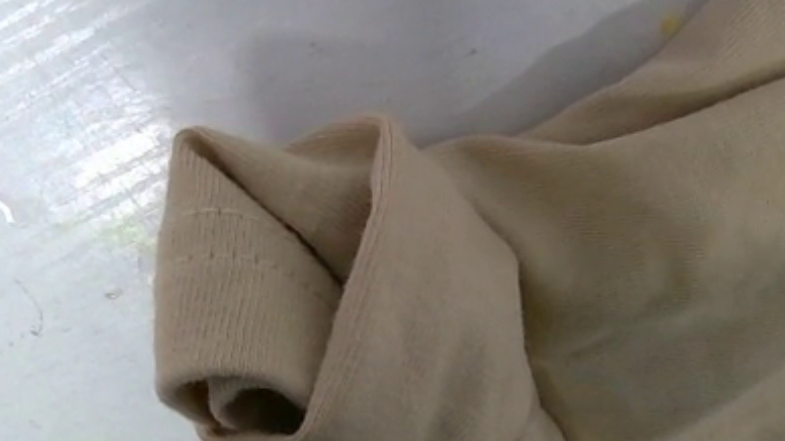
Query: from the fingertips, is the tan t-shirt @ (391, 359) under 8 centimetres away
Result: yes
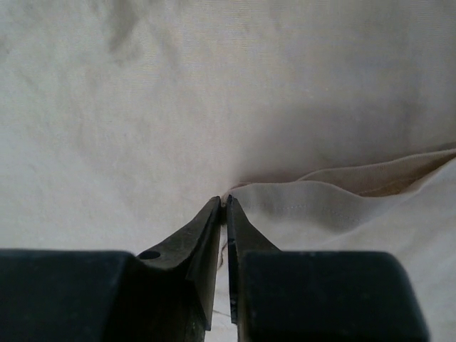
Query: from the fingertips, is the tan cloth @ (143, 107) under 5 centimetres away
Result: no
